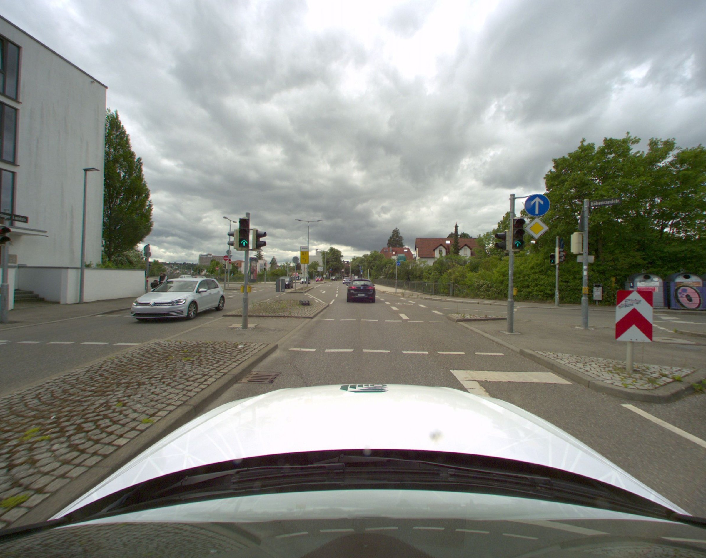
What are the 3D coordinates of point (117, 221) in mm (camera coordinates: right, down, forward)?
(-14786, -3591, 18291)

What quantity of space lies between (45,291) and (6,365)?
1178cm

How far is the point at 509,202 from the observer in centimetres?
763

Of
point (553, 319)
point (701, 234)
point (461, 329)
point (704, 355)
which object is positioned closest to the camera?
point (704, 355)

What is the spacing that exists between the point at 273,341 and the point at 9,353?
4949 millimetres

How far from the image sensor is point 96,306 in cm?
1264

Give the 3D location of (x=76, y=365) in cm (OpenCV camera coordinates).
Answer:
(-434, 134, 461)

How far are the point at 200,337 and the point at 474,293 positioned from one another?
18.0 metres

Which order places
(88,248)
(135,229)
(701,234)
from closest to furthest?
(701,234) → (88,248) → (135,229)

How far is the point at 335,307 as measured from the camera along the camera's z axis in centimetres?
1398

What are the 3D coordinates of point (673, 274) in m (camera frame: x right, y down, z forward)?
(15.29, -0.23, 13.20)

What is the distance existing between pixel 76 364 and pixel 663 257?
22571mm

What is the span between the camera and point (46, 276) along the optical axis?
1339cm

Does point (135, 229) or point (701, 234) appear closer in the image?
point (701, 234)

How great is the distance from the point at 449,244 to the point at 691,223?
5644 cm

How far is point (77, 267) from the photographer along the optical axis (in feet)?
43.1

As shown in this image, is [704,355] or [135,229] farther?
[135,229]

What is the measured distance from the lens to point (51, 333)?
24.9 feet

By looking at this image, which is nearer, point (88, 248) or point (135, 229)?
point (88, 248)

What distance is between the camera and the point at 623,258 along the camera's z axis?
14.0 meters

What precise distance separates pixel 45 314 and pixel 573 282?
23.8 m

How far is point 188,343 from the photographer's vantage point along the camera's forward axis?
5956mm

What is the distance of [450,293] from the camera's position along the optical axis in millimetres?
21966
